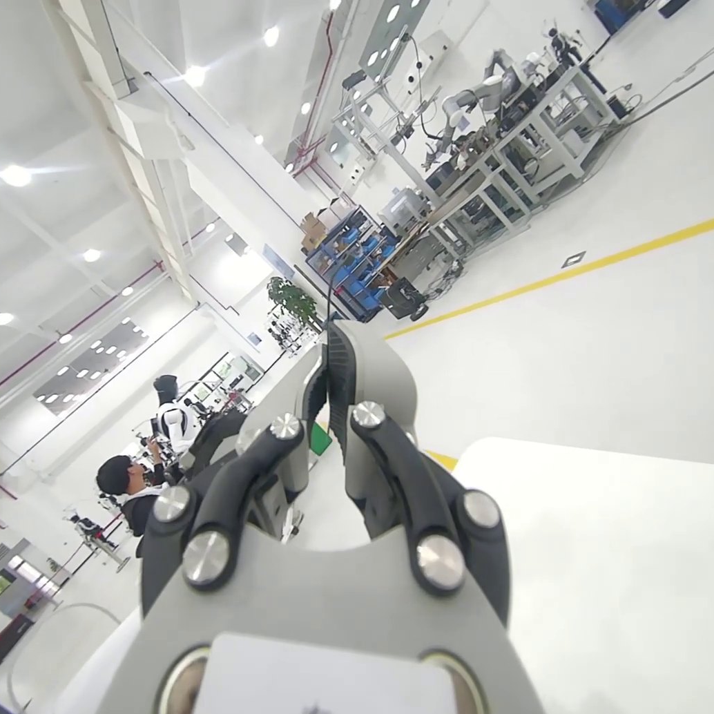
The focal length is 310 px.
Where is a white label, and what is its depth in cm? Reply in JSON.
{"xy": [258, 682], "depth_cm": 4.3}
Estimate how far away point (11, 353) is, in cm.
520.5
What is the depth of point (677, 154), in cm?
202.5
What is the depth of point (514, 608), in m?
0.325
